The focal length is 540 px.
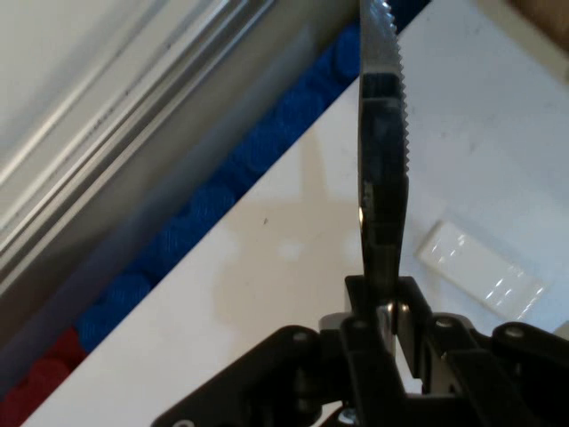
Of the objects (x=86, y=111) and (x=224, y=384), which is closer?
(x=224, y=384)

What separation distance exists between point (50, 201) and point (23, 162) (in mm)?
39

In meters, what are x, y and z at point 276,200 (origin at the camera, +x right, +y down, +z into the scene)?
(-0.006, -0.009, 0.409)

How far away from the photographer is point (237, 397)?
110mm

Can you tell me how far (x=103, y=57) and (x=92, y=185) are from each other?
0.376 ft

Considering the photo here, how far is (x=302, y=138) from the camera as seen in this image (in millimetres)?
410

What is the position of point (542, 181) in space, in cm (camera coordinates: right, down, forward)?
(17.2, -2.1, 36.2)

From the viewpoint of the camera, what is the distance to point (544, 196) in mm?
361

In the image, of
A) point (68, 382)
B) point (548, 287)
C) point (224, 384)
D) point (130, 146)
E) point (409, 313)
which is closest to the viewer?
point (224, 384)

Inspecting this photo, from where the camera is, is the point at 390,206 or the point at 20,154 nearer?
the point at 390,206

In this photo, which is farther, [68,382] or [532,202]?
[68,382]

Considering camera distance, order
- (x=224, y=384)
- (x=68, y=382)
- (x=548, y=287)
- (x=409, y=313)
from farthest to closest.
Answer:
(x=68, y=382) > (x=548, y=287) > (x=409, y=313) > (x=224, y=384)

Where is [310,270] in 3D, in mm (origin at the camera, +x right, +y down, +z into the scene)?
(19, 43, 395)

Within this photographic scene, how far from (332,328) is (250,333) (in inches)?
10.46

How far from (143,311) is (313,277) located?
140 mm

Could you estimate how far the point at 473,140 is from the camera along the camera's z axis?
37.7 centimetres

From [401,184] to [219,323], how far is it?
28.6 centimetres

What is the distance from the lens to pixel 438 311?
0.37 metres

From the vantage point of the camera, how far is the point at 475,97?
380 mm

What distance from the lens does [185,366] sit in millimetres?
411

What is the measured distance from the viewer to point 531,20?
0.38 meters

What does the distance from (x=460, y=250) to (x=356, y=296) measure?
0.23 metres

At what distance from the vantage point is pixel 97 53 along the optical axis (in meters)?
0.46
